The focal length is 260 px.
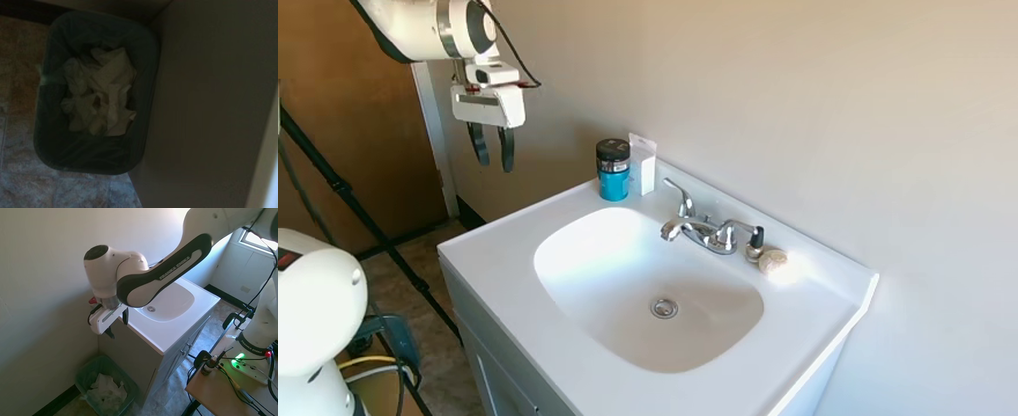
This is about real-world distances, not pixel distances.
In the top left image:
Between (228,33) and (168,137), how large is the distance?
0.239 metres

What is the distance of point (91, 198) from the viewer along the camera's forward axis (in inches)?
41.18

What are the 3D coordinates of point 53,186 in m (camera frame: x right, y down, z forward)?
(-0.345, 0.315, 1.013)

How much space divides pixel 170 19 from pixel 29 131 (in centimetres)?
69.0

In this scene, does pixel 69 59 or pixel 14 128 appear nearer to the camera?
pixel 69 59

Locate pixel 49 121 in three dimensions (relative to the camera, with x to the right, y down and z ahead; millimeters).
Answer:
(-242, 43, 681)

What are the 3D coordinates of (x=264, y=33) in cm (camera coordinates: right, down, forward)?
(12.3, -7.4, 26.6)

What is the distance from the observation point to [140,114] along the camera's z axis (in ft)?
2.147

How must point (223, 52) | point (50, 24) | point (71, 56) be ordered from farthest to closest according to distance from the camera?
point (50, 24) → point (71, 56) → point (223, 52)

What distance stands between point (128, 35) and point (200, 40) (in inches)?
12.50

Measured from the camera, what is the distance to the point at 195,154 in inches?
15.16

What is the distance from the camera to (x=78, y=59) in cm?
78.0

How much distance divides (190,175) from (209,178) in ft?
0.190

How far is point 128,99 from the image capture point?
86.9 centimetres

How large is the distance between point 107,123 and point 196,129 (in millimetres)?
501

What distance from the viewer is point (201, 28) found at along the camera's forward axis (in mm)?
422

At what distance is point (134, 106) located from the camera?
823 mm

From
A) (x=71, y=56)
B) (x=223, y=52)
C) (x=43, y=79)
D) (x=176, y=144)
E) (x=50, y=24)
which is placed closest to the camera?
(x=223, y=52)

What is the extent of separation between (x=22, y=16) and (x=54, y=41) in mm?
401

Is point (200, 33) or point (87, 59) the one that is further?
point (87, 59)

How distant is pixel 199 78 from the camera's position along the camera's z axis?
405mm

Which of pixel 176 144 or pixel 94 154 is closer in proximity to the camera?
pixel 176 144

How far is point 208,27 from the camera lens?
0.395 m
